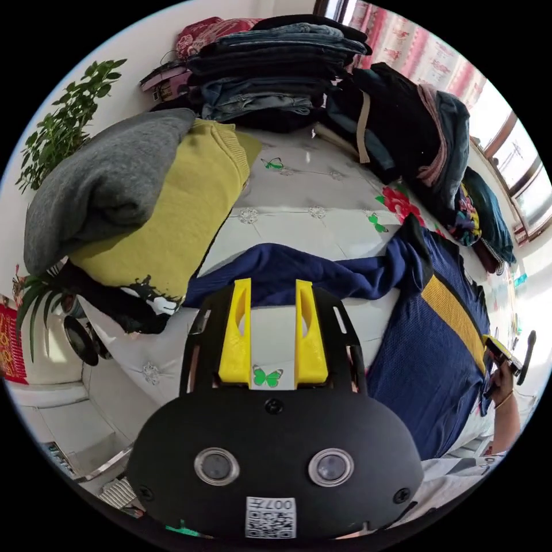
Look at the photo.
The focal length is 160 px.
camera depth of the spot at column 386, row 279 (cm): 22.4
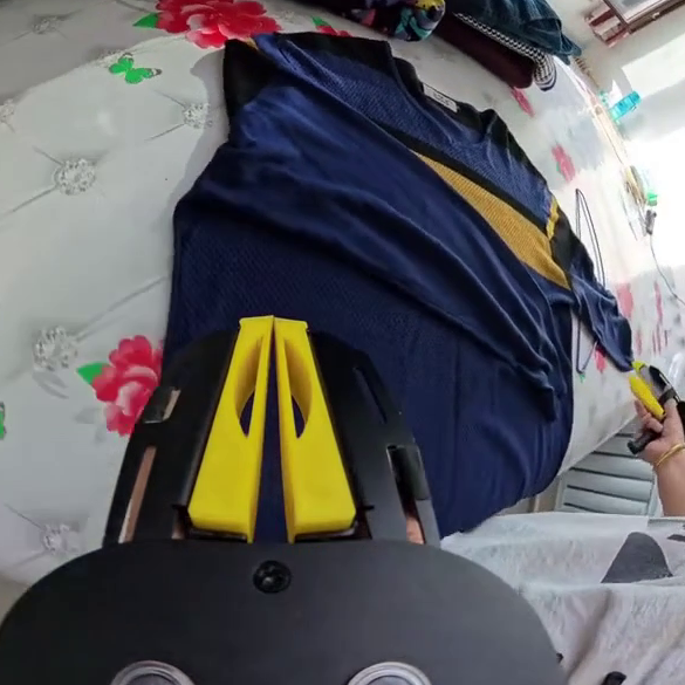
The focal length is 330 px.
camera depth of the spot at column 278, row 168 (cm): 24.6
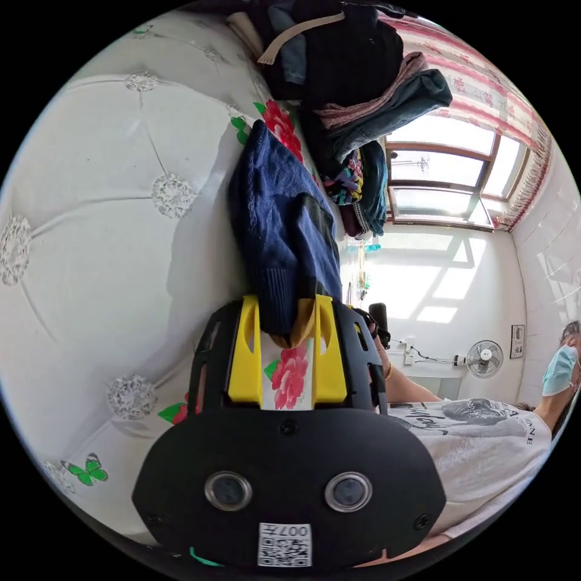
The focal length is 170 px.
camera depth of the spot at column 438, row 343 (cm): 155.0
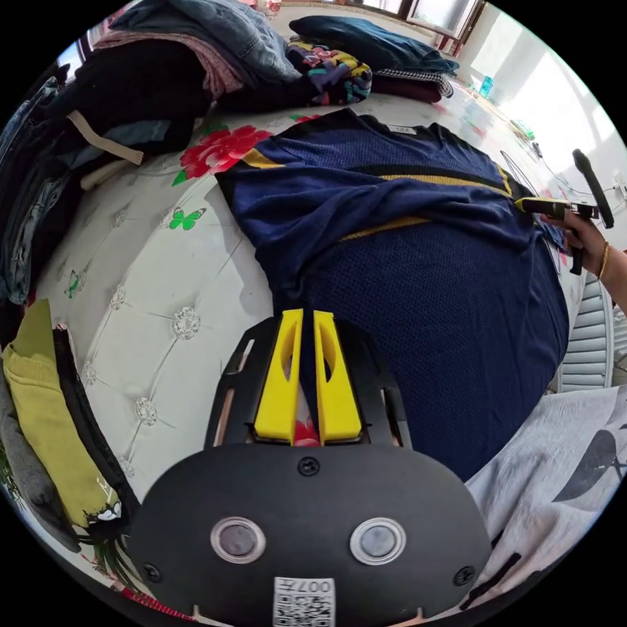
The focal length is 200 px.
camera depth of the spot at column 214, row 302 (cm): 18.7
